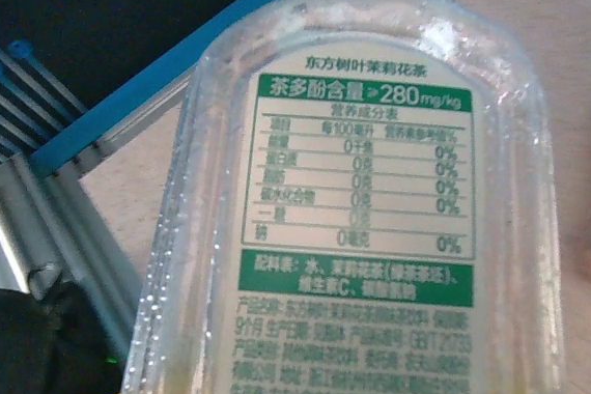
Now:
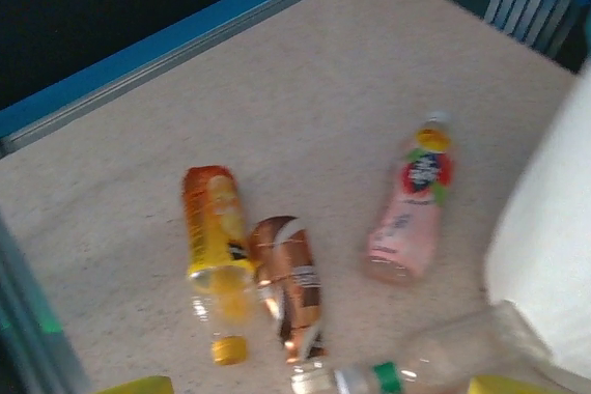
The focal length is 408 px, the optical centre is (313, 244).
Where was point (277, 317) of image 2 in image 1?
hidden
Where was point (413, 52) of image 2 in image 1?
out of view
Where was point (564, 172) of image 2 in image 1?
out of view
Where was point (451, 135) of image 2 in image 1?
out of view
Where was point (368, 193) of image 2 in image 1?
[564, 162]
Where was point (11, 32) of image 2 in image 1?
[96, 14]
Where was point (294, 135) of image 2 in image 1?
hidden
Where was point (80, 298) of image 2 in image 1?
hidden
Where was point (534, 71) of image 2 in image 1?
out of view
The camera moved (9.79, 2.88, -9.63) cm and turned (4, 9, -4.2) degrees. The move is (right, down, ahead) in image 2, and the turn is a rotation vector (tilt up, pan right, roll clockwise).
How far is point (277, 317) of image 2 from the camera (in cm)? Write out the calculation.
Match in image 1: hidden, so can't triangulate
Estimated depth ≈ 36.7 cm
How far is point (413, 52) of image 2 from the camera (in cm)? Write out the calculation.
Match in image 1: out of view, so can't triangulate
Estimated depth ≈ 58.7 cm
